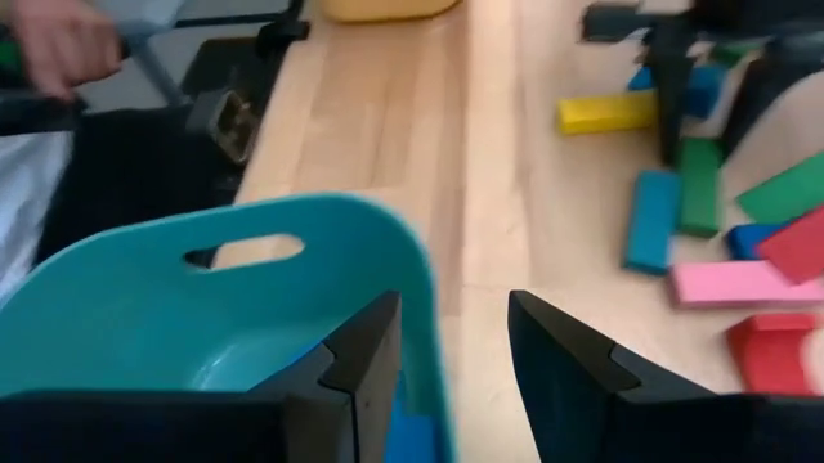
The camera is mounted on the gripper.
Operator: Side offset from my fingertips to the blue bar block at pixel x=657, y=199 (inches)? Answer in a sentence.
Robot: The lateral shift required before the jaws line up with the blue bar block at pixel x=657, y=199 is 5.9 in right.
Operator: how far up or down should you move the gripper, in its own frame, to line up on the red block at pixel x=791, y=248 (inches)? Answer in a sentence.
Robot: For the arm to point straight at the red block at pixel x=791, y=248, its up/down shift in the gripper frame is 1.4 in down.
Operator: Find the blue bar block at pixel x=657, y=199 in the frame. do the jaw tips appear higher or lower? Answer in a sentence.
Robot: The jaw tips are lower in the frame.
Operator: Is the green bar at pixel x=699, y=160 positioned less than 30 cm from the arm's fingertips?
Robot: yep
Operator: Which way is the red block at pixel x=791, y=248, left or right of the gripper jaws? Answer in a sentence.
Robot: To reach the red block at pixel x=791, y=248, the hand has to go right.
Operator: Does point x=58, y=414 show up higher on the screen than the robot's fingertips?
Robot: Nope.
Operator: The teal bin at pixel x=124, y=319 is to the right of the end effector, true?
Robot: nope
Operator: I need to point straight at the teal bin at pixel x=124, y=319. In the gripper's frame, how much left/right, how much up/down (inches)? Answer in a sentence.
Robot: The in-plane displacement from the gripper axis to the teal bin at pixel x=124, y=319 amounts to 6.2 in left and 2.3 in down.
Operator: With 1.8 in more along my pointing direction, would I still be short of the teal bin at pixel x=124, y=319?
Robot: yep
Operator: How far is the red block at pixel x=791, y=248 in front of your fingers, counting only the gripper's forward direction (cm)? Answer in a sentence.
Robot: The axial distance from the jaws to the red block at pixel x=791, y=248 is 12.4 cm.
